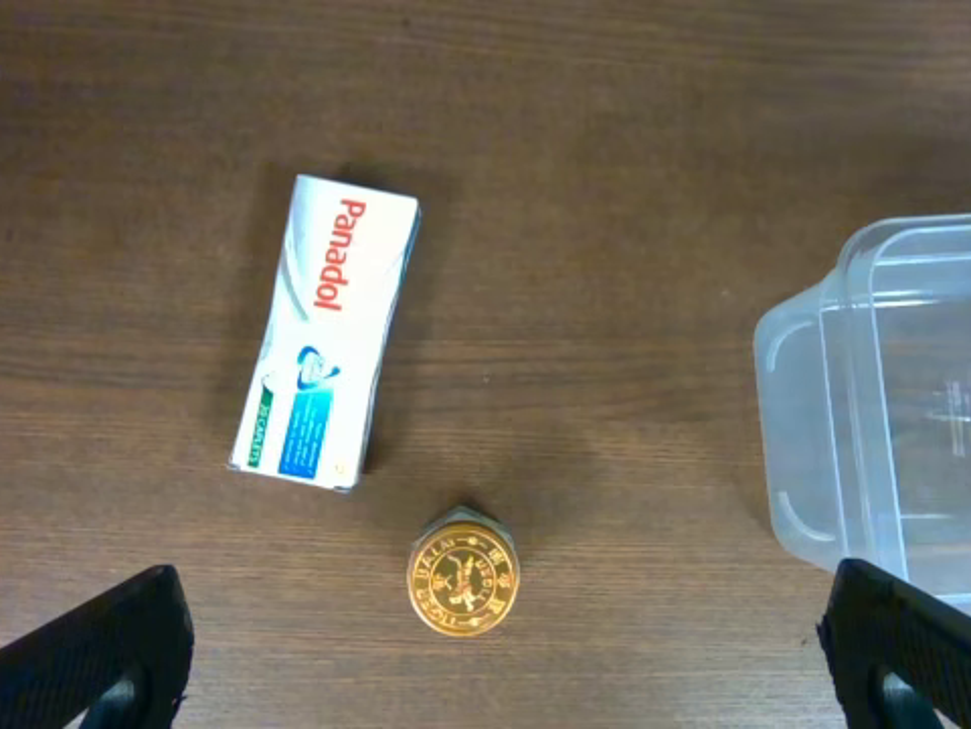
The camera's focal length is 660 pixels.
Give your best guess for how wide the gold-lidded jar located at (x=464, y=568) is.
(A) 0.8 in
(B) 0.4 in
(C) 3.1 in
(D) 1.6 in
(D) 1.6 in
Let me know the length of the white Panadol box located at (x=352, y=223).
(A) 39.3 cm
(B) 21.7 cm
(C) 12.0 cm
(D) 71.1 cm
(C) 12.0 cm
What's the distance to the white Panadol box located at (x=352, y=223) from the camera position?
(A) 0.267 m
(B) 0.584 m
(A) 0.267 m
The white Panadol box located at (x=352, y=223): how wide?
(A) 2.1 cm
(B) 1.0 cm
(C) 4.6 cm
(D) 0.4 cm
(C) 4.6 cm
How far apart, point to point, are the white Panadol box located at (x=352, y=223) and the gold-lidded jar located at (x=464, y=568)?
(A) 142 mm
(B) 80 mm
(A) 142 mm
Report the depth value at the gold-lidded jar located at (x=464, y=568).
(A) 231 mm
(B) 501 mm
(A) 231 mm
